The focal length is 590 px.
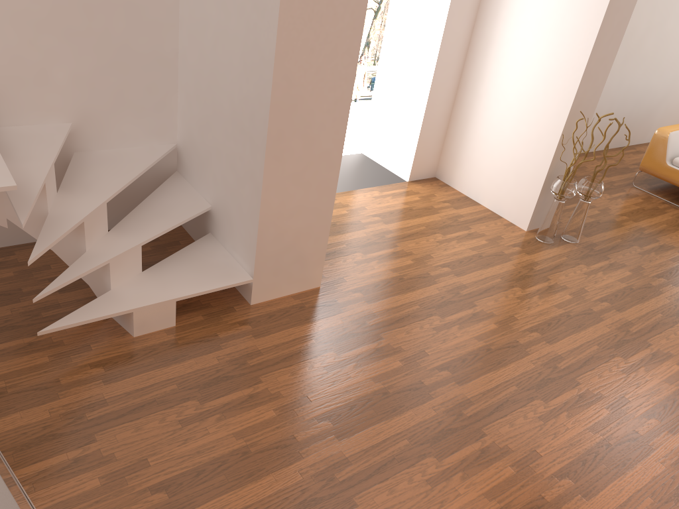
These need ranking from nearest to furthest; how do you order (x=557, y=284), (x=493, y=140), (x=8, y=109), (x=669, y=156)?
(x=8, y=109)
(x=557, y=284)
(x=493, y=140)
(x=669, y=156)

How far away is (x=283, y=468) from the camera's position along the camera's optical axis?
251 cm

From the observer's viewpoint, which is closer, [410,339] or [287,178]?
[287,178]

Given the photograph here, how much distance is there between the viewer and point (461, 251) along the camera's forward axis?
4445 mm

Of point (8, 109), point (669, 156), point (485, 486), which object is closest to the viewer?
point (485, 486)

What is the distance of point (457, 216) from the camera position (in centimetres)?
498

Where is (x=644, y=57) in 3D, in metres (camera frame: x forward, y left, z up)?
(6.79, -3.52, 2.28)

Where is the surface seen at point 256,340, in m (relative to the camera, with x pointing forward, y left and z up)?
(3.20, 0.45, -0.47)

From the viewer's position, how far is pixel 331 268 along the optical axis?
396 cm

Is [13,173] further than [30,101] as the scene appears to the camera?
No

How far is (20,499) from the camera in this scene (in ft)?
4.65

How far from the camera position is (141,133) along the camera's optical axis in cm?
373

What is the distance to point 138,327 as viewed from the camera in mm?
3056

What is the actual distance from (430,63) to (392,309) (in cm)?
240

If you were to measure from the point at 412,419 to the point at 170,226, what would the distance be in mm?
1707

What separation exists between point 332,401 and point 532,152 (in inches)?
114

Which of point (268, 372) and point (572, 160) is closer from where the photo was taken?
point (268, 372)

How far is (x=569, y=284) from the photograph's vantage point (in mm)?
4267

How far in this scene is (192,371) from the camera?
2926 millimetres

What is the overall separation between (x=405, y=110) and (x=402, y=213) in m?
1.08

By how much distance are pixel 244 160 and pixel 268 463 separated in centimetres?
157

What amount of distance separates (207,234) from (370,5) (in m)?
4.33

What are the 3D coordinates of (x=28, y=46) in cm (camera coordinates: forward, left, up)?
(312, 165, 111)
